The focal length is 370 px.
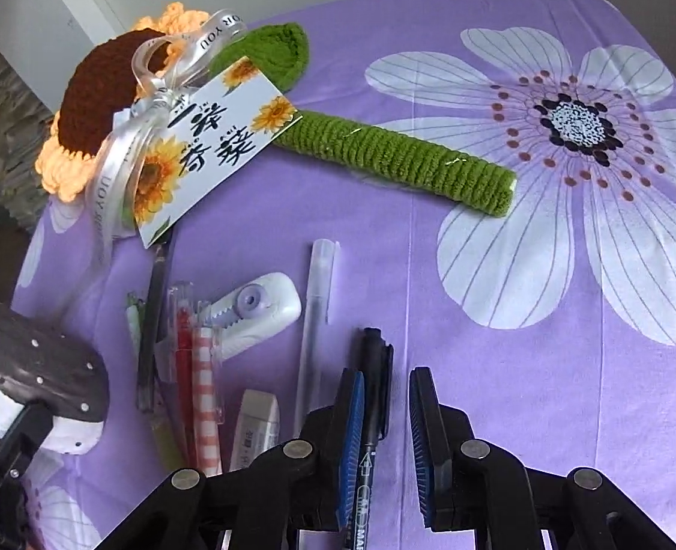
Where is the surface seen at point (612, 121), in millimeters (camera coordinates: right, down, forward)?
(156, -92, 158)

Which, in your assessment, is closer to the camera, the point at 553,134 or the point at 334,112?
the point at 553,134

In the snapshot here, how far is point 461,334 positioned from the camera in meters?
0.140

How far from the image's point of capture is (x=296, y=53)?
242mm

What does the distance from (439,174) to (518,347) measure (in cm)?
8.0

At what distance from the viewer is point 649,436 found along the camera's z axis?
0.316ft

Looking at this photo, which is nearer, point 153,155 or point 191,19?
point 153,155

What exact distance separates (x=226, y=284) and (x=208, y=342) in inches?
1.72

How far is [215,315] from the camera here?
0.162 meters

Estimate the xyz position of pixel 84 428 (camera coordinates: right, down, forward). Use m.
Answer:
(-0.140, 0.080, 0.153)

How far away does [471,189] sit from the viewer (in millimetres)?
147

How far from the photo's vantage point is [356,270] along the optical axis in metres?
0.166

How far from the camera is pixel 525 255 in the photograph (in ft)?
0.477

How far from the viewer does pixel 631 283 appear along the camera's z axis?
0.124 metres

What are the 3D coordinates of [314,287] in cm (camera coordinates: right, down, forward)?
(-1.0, 0.5, 16.1)

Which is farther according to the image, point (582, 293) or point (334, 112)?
point (334, 112)

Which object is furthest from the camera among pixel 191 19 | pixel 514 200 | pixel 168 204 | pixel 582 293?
pixel 191 19

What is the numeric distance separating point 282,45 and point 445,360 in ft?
0.831

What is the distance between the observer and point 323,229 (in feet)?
0.592

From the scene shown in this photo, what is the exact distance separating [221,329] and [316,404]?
0.170 ft

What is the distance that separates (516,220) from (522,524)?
5.32 inches

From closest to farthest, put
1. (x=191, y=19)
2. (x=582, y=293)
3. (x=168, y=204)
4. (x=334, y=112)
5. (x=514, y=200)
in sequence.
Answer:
(x=582, y=293) < (x=514, y=200) < (x=168, y=204) < (x=334, y=112) < (x=191, y=19)

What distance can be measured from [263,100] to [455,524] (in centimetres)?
20.8
